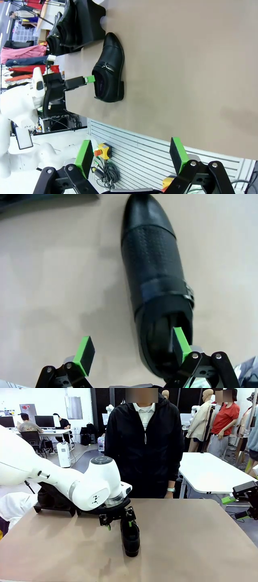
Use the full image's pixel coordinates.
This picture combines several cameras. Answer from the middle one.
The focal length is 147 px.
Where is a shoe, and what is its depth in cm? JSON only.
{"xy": [155, 271], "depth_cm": 16.0}
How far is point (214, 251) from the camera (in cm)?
23.8
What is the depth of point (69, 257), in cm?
21.0
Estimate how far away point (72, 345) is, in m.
0.234
